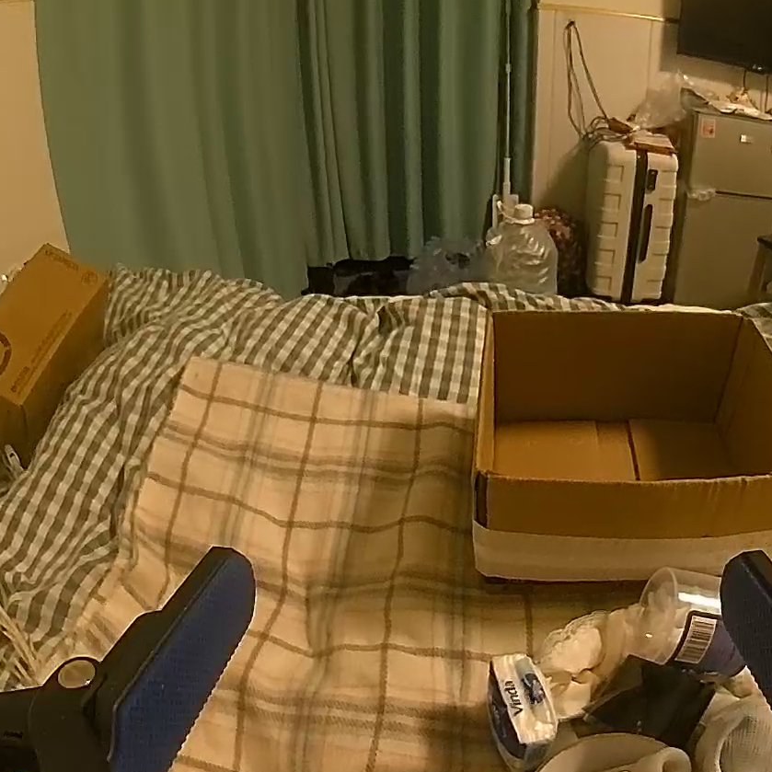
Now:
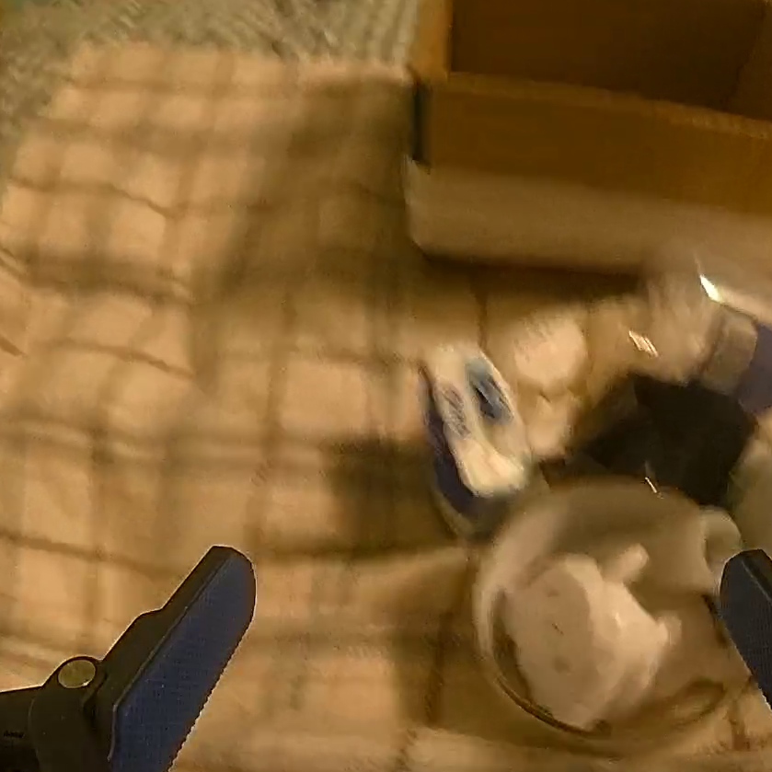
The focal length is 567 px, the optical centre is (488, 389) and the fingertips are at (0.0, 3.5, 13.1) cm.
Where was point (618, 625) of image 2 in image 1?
out of view
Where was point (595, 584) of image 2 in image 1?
out of view
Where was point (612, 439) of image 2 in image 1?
[615, 704]
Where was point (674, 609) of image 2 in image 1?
out of view
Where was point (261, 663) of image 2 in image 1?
out of view
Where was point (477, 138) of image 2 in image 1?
[519, 509]
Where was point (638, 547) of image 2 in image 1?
[624, 771]
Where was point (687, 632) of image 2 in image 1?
out of view
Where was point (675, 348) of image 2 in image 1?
[660, 639]
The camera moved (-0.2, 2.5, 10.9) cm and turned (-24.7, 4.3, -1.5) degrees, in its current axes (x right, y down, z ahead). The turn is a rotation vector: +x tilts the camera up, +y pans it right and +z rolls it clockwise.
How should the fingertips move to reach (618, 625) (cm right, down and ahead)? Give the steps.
Match in image 1: out of view, so can't triangulate
Depth by eye ~ 13.4 cm
Right of the camera ~ 3.3 cm
Down from the camera ~ 6.1 cm
Offset = (right, down, depth) - fingertips = (3.3, 6.1, 13.4) - (0.0, 3.5, 13.1) = (3.3, 2.6, 0.3) cm
Between the fingers? no
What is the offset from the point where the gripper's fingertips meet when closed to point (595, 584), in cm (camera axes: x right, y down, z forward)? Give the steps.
Match in image 1: out of view, so can't triangulate
Depth by eye ~ 13.8 cm
Right of the camera ~ 2.8 cm
Down from the camera ~ 5.0 cm
Offset = (right, down, depth) - fingertips = (2.8, 5.0, 13.8) - (0.0, 3.5, 13.1) = (2.8, 1.5, 0.7) cm
Between the fingers? maybe
